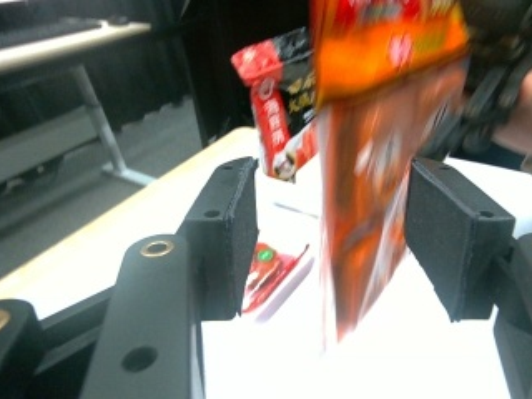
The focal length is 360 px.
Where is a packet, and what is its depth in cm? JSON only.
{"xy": [273, 65], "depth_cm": 41.0}
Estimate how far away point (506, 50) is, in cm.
24.3
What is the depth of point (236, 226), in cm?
8.4
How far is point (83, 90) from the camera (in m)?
1.614
